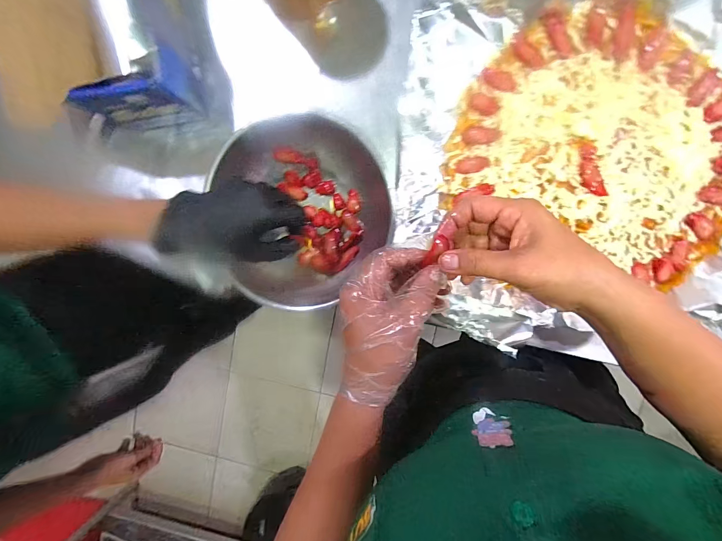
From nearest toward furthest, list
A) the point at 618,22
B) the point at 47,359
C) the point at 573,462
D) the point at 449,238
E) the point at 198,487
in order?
the point at 573,462 → the point at 449,238 → the point at 618,22 → the point at 47,359 → the point at 198,487

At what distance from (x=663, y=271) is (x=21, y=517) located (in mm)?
957

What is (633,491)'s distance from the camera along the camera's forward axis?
0.546ft

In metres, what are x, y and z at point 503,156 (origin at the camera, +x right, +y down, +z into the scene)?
(0.159, -0.127, 0.369)

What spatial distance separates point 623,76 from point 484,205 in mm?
255

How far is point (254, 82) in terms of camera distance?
0.457 meters

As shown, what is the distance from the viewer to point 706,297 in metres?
0.349

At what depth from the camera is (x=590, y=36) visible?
0.354m

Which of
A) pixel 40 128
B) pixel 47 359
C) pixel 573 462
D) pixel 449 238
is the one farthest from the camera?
pixel 47 359

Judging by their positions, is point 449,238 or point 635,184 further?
point 635,184

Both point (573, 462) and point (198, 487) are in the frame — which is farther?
point (198, 487)

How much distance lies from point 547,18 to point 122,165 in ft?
1.849

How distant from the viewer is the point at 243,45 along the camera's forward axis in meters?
0.458

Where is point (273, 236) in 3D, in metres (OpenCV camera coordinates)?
(-0.109, -0.043, 0.414)

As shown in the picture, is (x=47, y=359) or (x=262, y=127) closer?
(x=262, y=127)

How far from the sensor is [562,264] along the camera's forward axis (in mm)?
219

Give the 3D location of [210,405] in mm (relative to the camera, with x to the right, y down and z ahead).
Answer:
(-663, 598, 1468)

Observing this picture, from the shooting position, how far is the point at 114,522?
4.404 feet

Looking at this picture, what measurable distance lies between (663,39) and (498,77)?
6.51 inches

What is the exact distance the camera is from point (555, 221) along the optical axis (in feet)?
0.747

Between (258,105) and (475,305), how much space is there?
1.295ft

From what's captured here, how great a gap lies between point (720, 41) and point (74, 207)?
0.809 meters

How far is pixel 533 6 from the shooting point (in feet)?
1.166
